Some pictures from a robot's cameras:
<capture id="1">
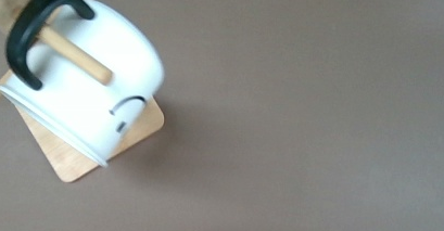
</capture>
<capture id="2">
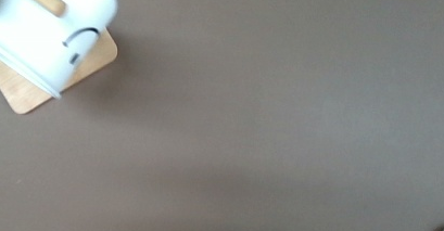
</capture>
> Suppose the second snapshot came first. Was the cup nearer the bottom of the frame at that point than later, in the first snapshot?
no
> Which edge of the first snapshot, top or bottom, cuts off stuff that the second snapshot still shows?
bottom
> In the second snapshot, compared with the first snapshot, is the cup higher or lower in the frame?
higher
